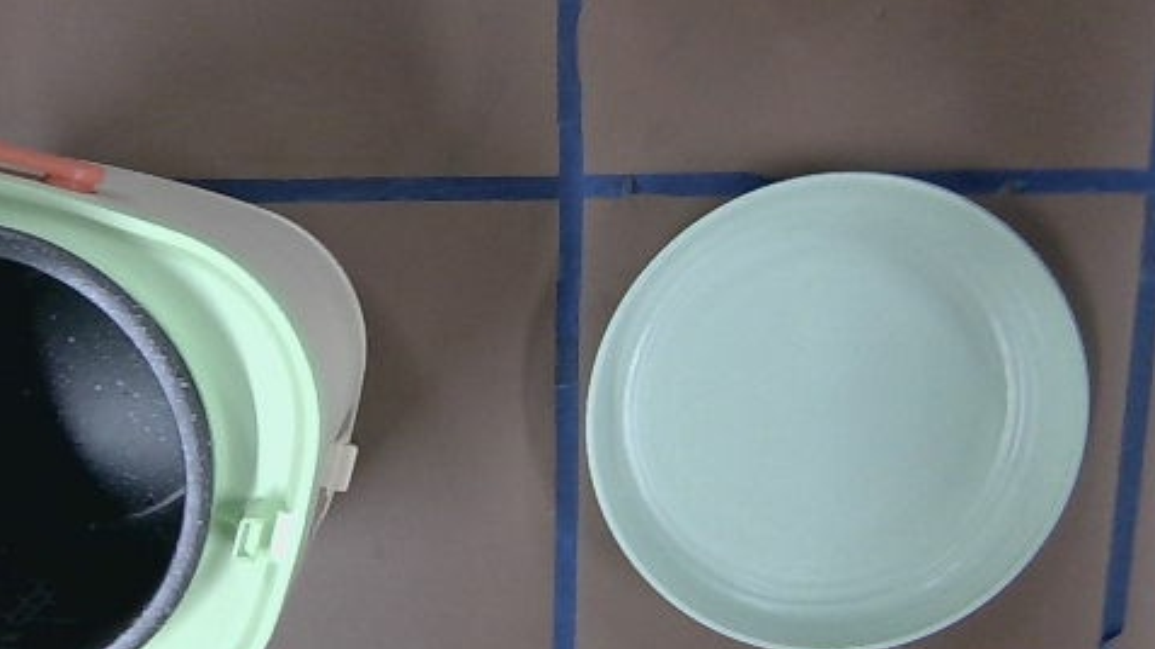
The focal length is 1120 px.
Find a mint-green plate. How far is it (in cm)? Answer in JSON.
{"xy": [836, 410], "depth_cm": 47.2}
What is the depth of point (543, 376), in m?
0.485
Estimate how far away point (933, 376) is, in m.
0.467
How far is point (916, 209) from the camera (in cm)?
44.6
